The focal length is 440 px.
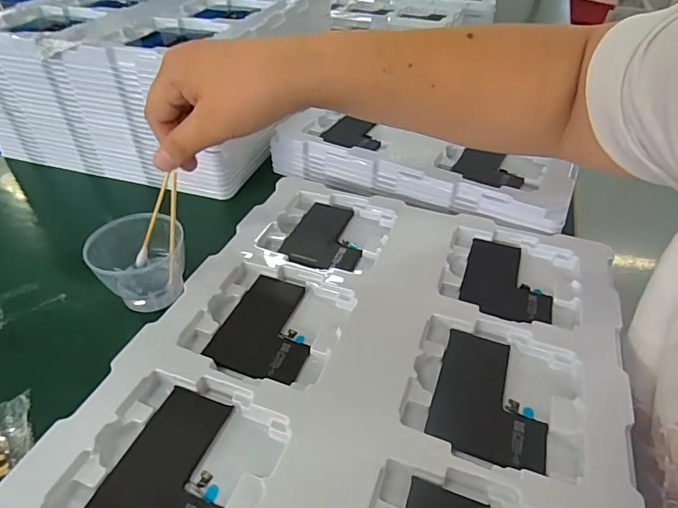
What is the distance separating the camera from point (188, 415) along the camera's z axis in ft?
0.80

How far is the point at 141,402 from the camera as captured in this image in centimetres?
24.5

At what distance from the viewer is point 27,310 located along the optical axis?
1.049ft

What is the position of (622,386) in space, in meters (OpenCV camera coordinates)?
(0.160, 0.075, 0.251)

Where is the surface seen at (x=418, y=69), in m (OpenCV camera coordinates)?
(0.049, -0.113, 0.272)

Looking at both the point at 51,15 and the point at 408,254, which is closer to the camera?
the point at 408,254

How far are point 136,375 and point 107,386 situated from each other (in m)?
0.01

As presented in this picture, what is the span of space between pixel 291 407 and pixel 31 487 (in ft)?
0.41

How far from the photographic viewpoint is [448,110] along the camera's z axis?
0.29 meters

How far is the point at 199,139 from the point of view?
279mm

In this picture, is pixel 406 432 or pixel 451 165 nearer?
pixel 406 432

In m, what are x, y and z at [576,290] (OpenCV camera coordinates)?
(0.164, 0.025, 0.308)

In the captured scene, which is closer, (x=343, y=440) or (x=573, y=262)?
(x=343, y=440)

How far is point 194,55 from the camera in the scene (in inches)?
10.21

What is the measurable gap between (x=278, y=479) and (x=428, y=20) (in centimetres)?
81.7

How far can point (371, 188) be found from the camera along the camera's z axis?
41.8cm

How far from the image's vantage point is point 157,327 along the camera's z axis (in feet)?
0.92

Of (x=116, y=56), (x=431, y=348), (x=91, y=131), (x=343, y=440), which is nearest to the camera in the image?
(x=343, y=440)

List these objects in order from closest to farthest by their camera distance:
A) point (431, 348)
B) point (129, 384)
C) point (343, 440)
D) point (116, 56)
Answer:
point (343, 440), point (129, 384), point (431, 348), point (116, 56)

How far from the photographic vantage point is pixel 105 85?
1.272 ft

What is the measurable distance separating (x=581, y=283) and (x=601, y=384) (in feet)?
0.26

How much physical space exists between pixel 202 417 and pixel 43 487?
7.5 cm

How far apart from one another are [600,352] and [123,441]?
0.903 feet
